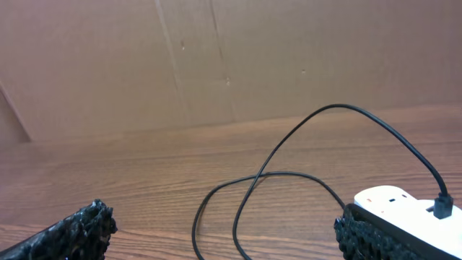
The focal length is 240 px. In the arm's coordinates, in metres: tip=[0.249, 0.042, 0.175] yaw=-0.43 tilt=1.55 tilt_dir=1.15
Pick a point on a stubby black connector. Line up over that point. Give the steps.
Stubby black connector: pixel (445, 201)
Spot straight below the gripper: below the picture
Gap right in the picture ≈ 0.184 m
Gap up in the picture ≈ 0.102 m
Picture right, in the arm's axes = (cos(yaw), sin(yaw)) = (cos(-0.43), sin(-0.43)) = (0.909, -0.417)
Picture up, in the arm's axes = (-sin(yaw), cos(yaw)) = (0.417, 0.909)
Move = gap right × picture right + gap up × picture up = 0.184 × (0.909, -0.417) + 0.102 × (0.417, 0.909) = (0.210, 0.016) m
New position = tip + move = (0.249, 0.042) + (0.210, 0.016) = (0.459, 0.058) m
Length of the move = √(0.210² + 0.016²) = 0.211 m
Lined up to begin with (within 0.02 m)? 0.211 ≥ 0.02, so no
